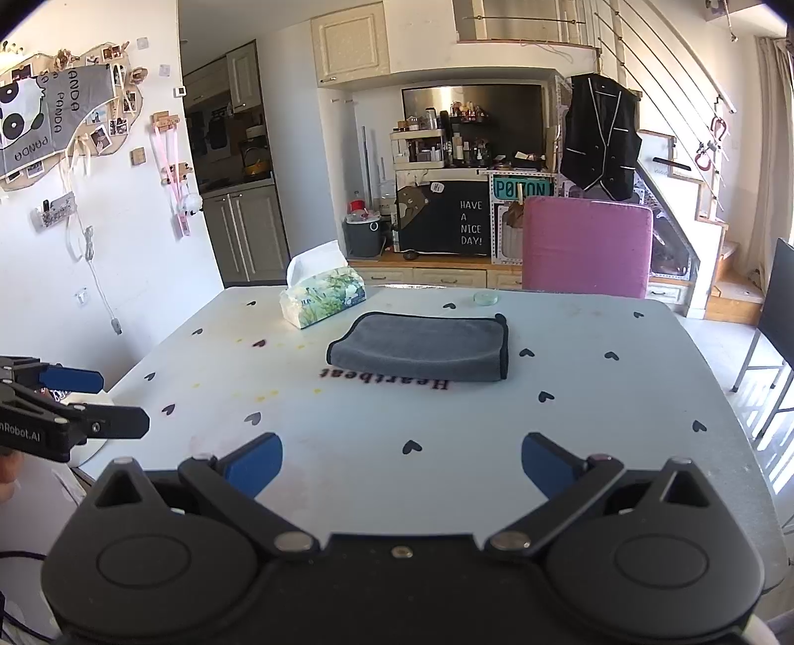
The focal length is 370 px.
Prompt: How wide does the hand have to open to take the tissue pack? A rough figure will do.
Response: Approximately 9 cm.

Prompt: The tissue pack length? A rough figure will do.
Response: Approximately 19 cm.

Prompt: Estimate how far from the lens the pink cushion is. A rough figure will do.
Response: Approximately 179 cm.

Prompt: Distance between the pink cushion at (580, 245) and the tissue pack at (323, 294) please
A rough figure will do.
Response: Approximately 158 cm.

